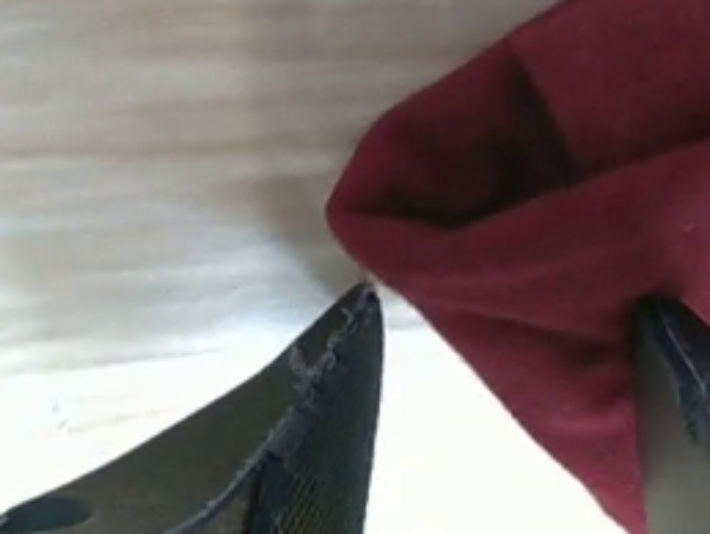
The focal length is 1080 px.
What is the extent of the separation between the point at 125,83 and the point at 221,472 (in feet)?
0.176

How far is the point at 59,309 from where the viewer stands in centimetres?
14.6

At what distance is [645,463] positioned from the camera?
12.7cm

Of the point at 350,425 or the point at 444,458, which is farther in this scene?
the point at 444,458

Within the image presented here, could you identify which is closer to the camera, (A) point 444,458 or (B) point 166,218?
(B) point 166,218

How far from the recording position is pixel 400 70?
0.422ft

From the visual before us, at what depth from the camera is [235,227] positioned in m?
0.141

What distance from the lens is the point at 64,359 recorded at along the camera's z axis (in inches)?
5.95

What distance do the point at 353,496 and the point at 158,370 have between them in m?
0.042

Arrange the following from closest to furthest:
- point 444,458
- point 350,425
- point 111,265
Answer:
point 350,425
point 111,265
point 444,458

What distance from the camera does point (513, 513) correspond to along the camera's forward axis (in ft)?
0.625

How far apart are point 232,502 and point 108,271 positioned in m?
0.066

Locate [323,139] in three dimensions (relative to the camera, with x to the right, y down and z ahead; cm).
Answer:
(-0.4, -1.6, 13.4)

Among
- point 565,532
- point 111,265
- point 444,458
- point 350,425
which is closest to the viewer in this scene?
point 350,425

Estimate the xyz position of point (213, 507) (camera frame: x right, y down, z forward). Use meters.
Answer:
(-0.010, 0.017, 0.080)

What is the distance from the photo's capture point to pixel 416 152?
133mm

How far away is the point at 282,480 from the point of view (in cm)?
9.0

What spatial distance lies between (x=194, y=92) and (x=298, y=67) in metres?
0.012

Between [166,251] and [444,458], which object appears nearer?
[166,251]

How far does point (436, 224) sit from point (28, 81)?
50 millimetres

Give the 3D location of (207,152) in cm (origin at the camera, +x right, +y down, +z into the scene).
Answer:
(-1.7, -1.4, 13.3)

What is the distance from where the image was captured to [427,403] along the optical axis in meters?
0.168

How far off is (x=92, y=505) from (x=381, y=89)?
2.52 inches
